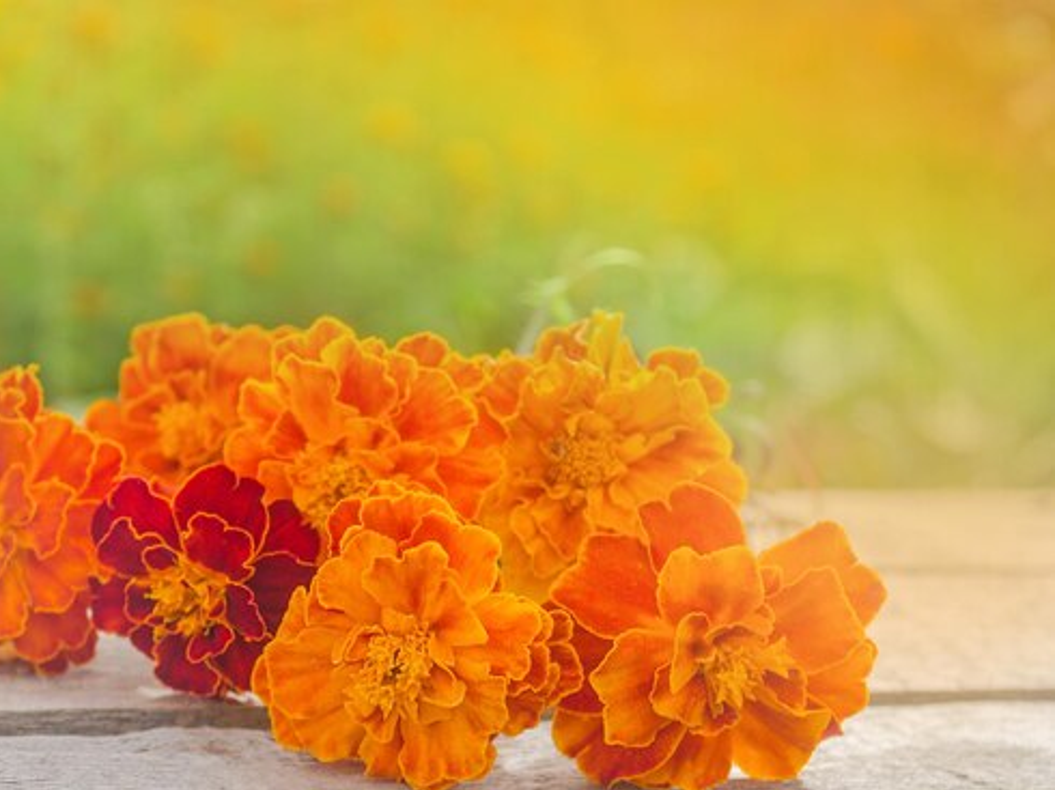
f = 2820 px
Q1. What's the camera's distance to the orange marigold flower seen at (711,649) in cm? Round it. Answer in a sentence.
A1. The estimated depth of the orange marigold flower seen at (711,649) from the camera is 44 cm.

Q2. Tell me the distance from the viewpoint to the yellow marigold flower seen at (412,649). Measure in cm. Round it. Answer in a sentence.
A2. In camera coordinates, the yellow marigold flower seen at (412,649) has a depth of 44 cm.

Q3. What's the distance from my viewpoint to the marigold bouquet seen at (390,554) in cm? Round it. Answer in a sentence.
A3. The distance from the camera to the marigold bouquet seen at (390,554) comes out to 44 cm.

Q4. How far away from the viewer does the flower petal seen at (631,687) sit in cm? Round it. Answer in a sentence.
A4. The estimated depth of the flower petal seen at (631,687) from the camera is 44 cm.

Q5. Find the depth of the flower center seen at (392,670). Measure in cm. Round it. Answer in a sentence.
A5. From the lens, the flower center seen at (392,670) is about 44 cm away.

